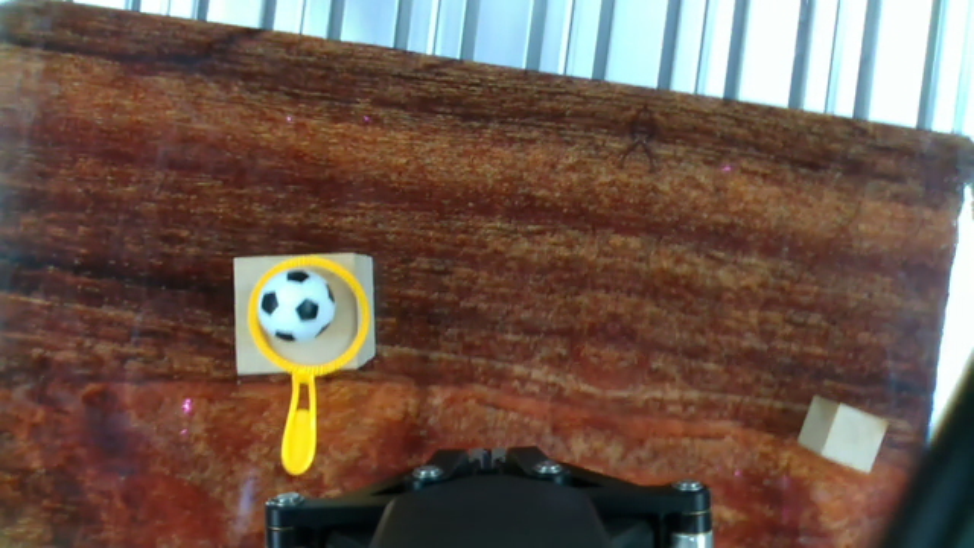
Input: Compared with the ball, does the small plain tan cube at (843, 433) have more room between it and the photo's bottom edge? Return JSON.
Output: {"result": "no"}
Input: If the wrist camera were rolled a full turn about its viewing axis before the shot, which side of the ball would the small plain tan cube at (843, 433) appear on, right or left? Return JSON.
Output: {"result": "right"}
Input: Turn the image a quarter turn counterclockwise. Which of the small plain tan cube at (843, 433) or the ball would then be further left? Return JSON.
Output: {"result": "the ball"}
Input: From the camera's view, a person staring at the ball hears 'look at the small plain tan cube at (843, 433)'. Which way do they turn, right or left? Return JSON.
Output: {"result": "right"}
